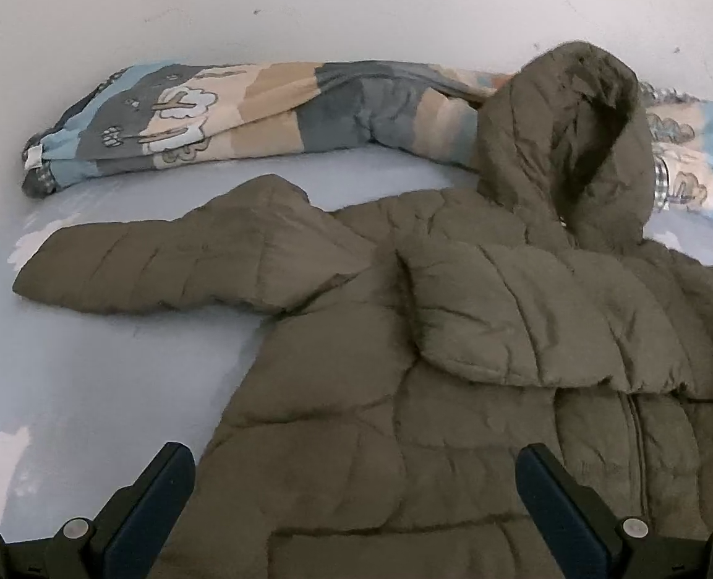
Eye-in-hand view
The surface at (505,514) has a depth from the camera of 16 centimeters.
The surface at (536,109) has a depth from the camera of 38 centimeters.
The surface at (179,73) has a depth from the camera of 72 centimeters.
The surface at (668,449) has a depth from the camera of 17 centimeters.
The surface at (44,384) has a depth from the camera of 26 centimeters.
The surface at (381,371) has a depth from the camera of 23 centimeters.
